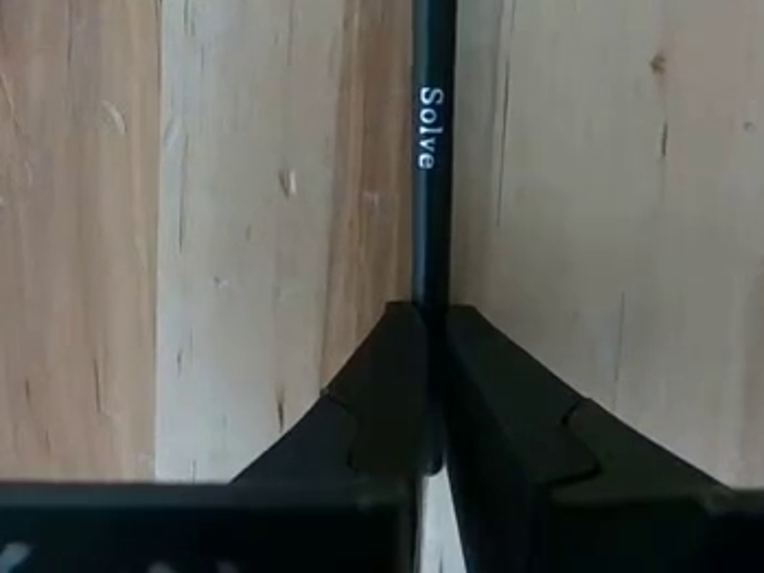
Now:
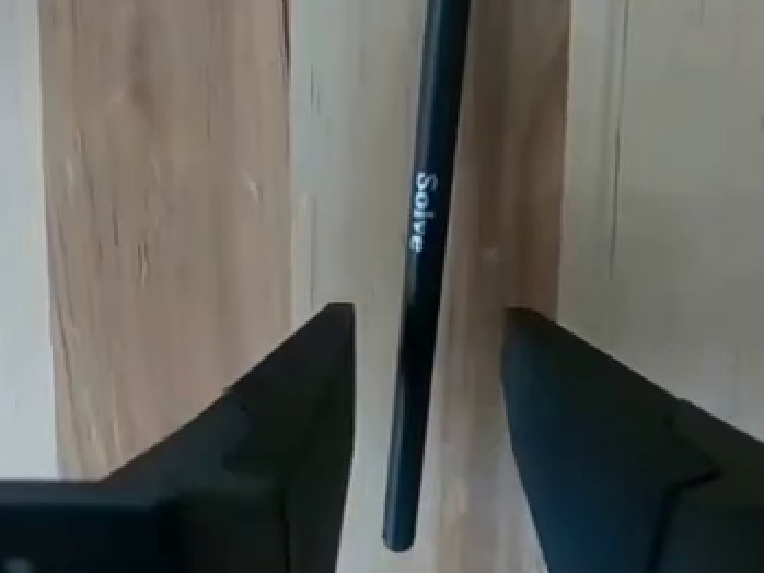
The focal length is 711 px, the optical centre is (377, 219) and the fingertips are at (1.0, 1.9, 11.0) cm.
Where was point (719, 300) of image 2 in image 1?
[606, 254]
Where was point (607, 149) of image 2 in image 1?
[496, 95]
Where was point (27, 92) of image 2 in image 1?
out of view
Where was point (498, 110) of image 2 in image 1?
[386, 38]
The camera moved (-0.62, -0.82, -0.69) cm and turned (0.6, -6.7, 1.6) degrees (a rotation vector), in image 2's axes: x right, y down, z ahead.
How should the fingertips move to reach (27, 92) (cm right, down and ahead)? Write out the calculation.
Same point in image 1: out of view, so can't triangulate
Estimated depth ≈ 12.1 cm
Right of the camera = (x - centre x) × depth / focal length = (27 - 377) × 12.1 / 711 = -6.0 cm
Down from the camera = (y - centre y) × depth / focal length = (92 - 219) × 12.1 / 711 = -2.2 cm
From the fingertips = (right, down, depth) - fingertips = (-6.0, -2.2, 12.1) - (1.0, 1.9, 11.0) = (-7.0, -4.1, 1.1) cm
Between the fingers? no
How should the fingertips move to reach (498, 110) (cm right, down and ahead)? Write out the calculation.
Same point in image 1: (386, 38)
Lens distortion: small
Corrected for the turn = (386, 38) rotated by (-0.6, 6.7, -1.6) degrees = (465, 43)
Disparity in y = 43 - 110 = -67 px
Pixels from centre = 43 - 219 = -176 px
Depth = (focal length × move down - pixels from centre × move ahead) / disparity = (711 × (-0.82) - (-176) × (-0.69)) / (-67) = (-583.02 - 121.44) / (-67) = -704.46 / (-67) = 10.5 cm
Right of the camera = (x - centre x) × depth / focal length = (498 - 377) × 10.5 / 711 = 1.8 cm
Down from the camera = (y - centre y) × depth / focal length = (110 - 219) × 10.5 / 711 = -1.6 cm
From the fingertips = (right, down, depth) - fingertips = (1.8, -1.6, 10.5) - (1.0, 1.9, 11.0) = (0.8, -3.5, -0.5) cm
Between the fingers? no
